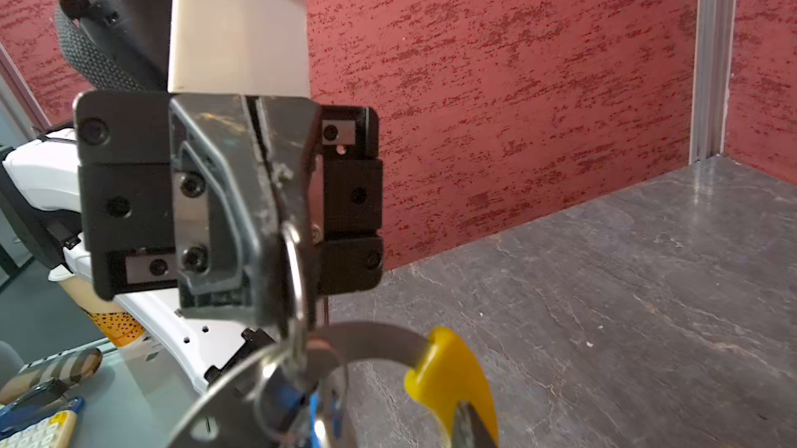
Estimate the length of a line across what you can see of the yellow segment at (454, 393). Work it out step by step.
True span ≈ 1.5 cm
Endpoints: (431, 411), (483, 373)
Span in the image = √((483 − 431)² + (411 − 373)²) = 64 px
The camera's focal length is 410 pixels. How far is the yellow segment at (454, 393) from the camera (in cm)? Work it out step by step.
Distance from the camera = focal length × true span ÷ span in the image = 410 × 1.5 ÷ 64 = 9.6 cm
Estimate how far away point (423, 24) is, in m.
0.61
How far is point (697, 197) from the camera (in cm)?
63.3
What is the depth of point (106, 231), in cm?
13.1
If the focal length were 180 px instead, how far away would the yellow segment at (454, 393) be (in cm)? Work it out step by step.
Distance from the camera = focal length × true span ÷ span in the image = 180 × 1.5 ÷ 64 = 4.2 cm
